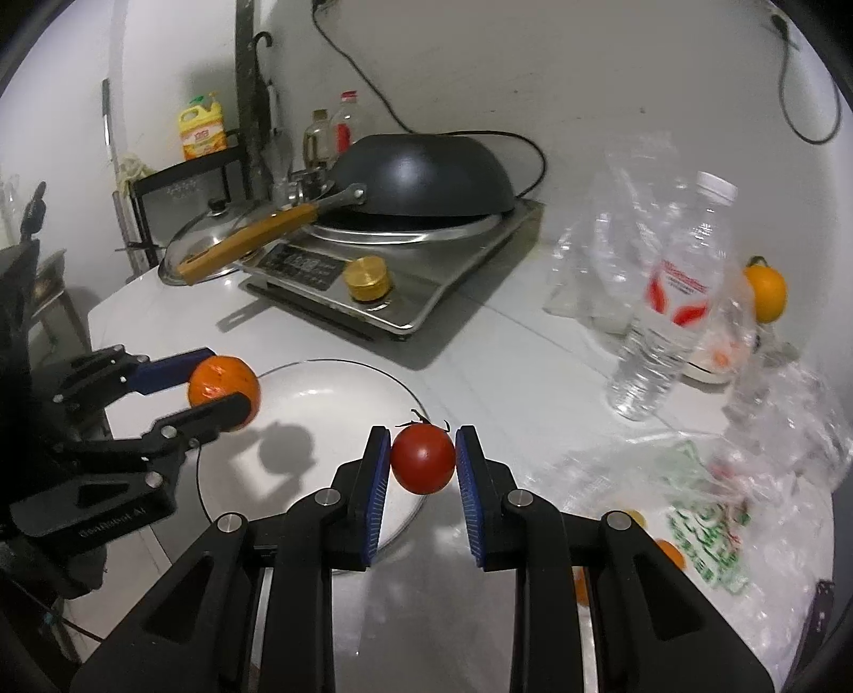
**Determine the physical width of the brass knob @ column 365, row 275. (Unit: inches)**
~1.4 in

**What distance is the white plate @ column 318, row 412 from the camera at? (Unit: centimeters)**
~26.0 cm

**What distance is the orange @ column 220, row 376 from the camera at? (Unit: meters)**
~0.149 m

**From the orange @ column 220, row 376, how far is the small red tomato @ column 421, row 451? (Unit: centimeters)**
~11.4 cm

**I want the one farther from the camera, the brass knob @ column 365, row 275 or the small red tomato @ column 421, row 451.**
the brass knob

